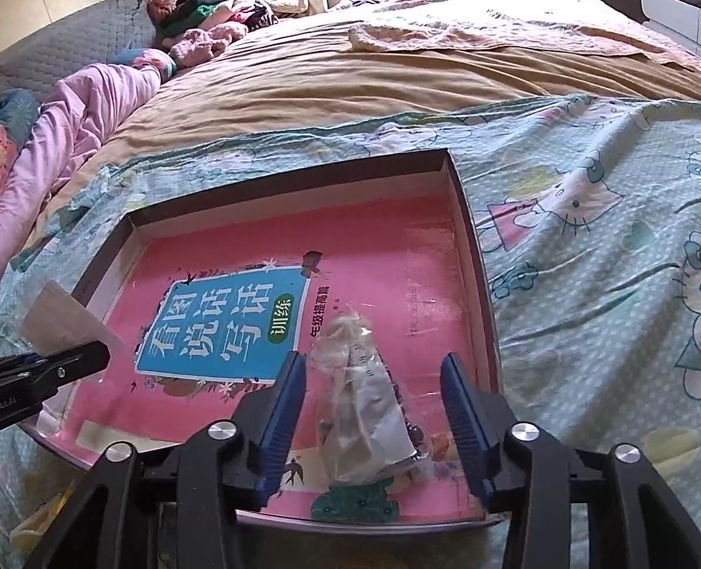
Of the spot at (217, 140) and the Hello Kitty sheet near (669, 268), the shallower in depth is the Hello Kitty sheet near (669, 268).
Of the box near (479, 262) and the spot at (247, 283), the shallower in depth is the box near (479, 262).
Of the spot at (193, 451) and the spot at (583, 427), the shallower in depth is the spot at (193, 451).
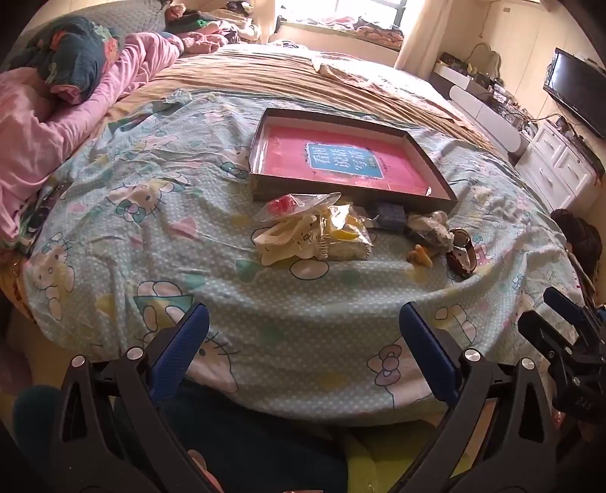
Of the brown-strap watch near (461, 251) and the Hello Kitty sheet near (132, 212), the shallower in depth is the Hello Kitty sheet.
Of the shallow cardboard box near (378, 167) and the spot at (164, 379), the shallower in depth is the spot at (164, 379).
Of the spot at (132, 241) and the orange clip near (418, 256), the shallower in depth is the spot at (132, 241).
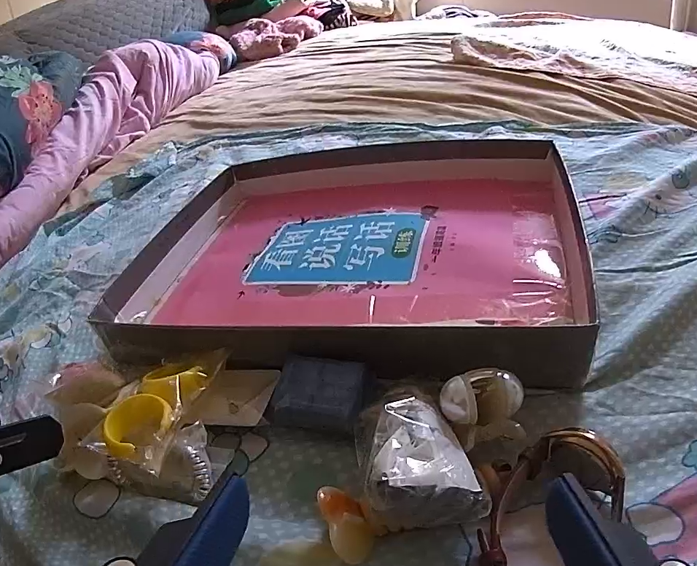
Of the brown-strapped watch near (578, 460) and the beige cover near (476, 81), the shallower in depth is the brown-strapped watch.
Of the spot at (661, 261) and the spot at (284, 256), the shallower in depth is the spot at (661, 261).
Of the spot at (589, 476) and the small grey box near (323, 391), the shallower in depth is the spot at (589, 476).
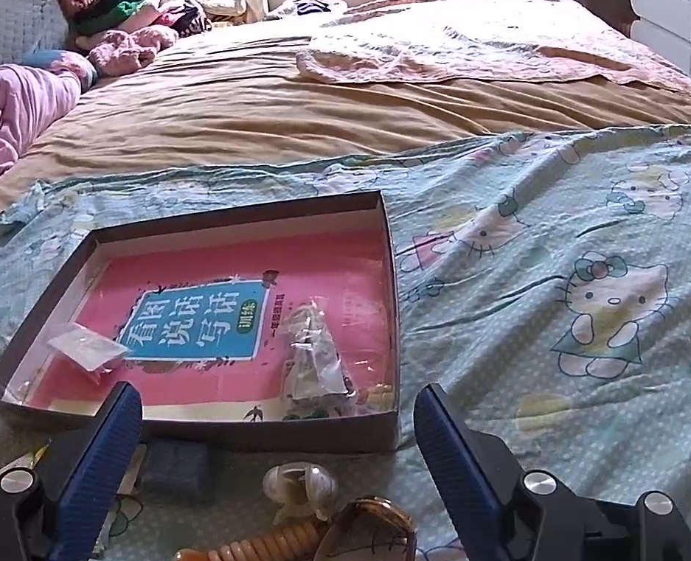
Of the spot at (570, 164) and the box near (381, 432), the shallower in depth is the box near (381, 432).
Of the spot at (451, 461) and the spot at (301, 133), the shallower in depth is the spot at (451, 461).
Of the spot at (284, 490) and the spot at (533, 376), the shallower in depth is the spot at (284, 490).
